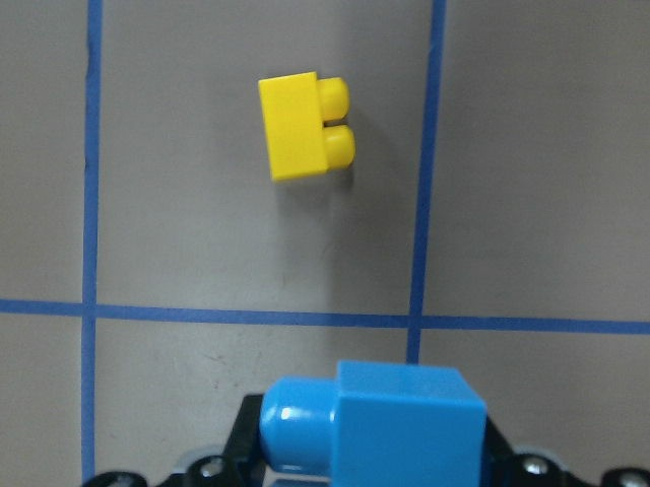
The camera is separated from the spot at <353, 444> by 120 millimeters.
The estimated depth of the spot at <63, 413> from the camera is 343 millimeters.
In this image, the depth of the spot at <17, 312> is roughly 336 millimeters.
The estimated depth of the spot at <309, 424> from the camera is 127 millimeters.
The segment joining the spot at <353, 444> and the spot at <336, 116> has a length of 236 millimeters.
